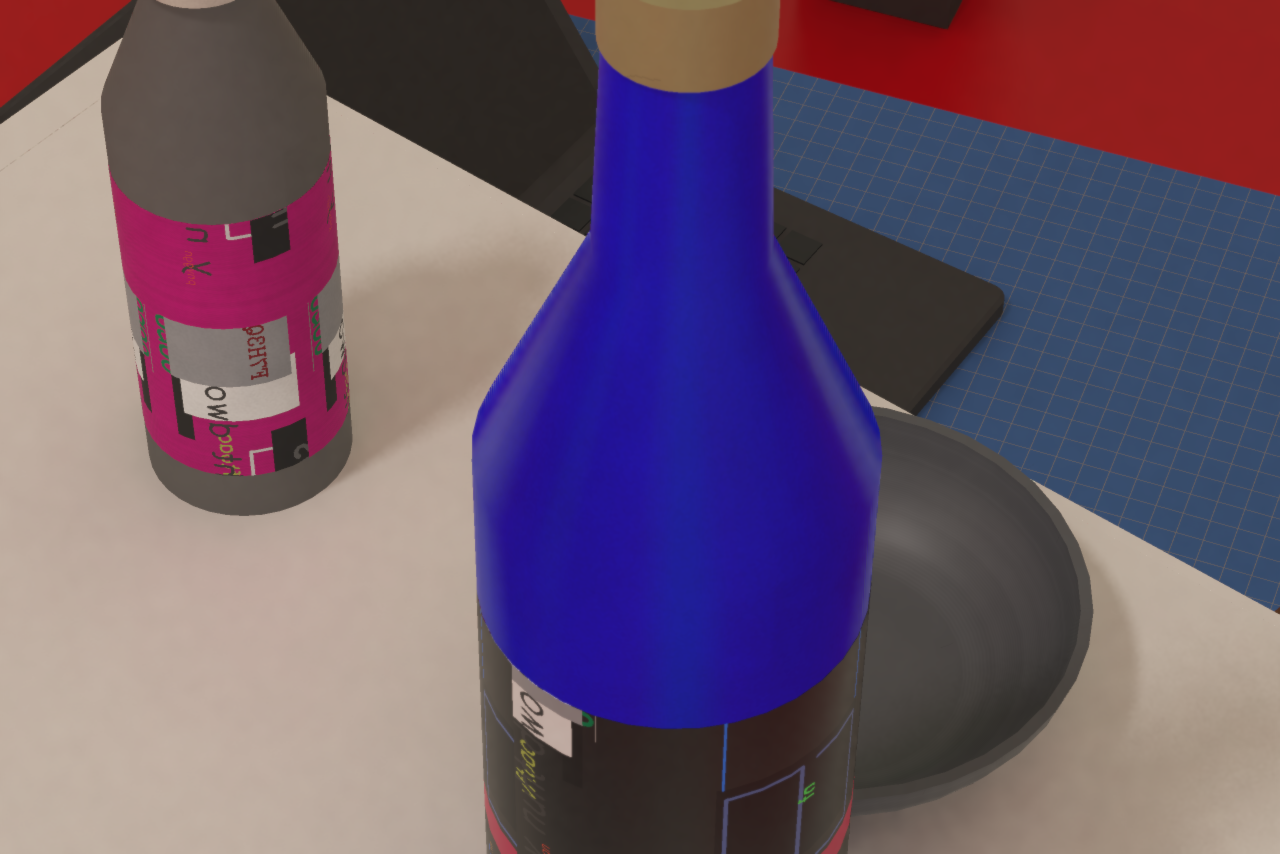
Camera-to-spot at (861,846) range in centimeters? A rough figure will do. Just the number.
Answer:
79
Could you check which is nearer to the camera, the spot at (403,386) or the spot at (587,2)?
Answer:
spot at (403,386)
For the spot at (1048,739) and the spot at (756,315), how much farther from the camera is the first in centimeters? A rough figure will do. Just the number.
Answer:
23
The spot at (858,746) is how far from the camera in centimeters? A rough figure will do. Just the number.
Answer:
81
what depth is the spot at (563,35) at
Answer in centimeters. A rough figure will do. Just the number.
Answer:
154
